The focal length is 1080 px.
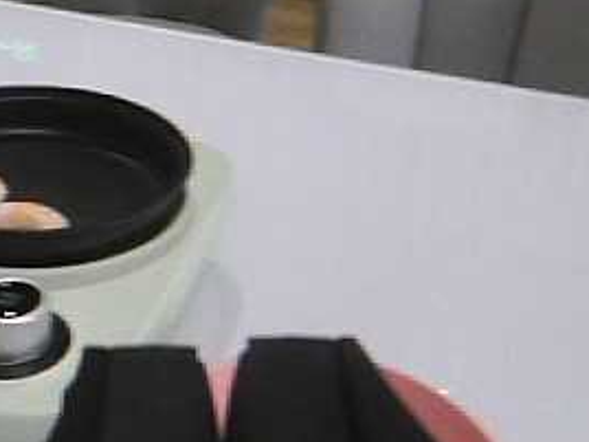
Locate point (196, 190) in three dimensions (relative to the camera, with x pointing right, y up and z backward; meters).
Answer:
(-0.050, 0.016, -0.555)

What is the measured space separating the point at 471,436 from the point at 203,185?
204 millimetres

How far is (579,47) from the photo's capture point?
130.5 cm

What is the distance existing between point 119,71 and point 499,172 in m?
0.300

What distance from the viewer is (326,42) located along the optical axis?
4.229 ft

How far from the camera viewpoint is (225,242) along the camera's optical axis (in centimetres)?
63.0

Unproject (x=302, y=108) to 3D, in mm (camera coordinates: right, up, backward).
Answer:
(6, 85, -816)

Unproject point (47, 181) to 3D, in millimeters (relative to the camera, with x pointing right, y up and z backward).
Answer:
(-128, 20, -552)

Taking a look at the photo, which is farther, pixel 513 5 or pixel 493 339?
pixel 513 5

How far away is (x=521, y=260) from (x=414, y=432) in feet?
1.896

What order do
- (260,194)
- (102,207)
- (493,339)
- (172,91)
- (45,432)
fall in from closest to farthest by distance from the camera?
(45,432), (102,207), (493,339), (260,194), (172,91)

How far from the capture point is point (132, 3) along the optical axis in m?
1.846

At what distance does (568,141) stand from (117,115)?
0.378 metres

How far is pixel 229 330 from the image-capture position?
1.818 feet

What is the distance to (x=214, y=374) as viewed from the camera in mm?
422

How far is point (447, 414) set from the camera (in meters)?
0.430

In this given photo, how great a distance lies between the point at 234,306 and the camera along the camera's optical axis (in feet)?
1.884

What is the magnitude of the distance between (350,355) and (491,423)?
431 millimetres

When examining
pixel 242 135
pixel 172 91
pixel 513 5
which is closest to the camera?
pixel 242 135

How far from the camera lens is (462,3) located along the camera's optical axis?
1331 millimetres

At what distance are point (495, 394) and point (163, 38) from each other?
1.618ft

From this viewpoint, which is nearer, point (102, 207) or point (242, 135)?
point (102, 207)
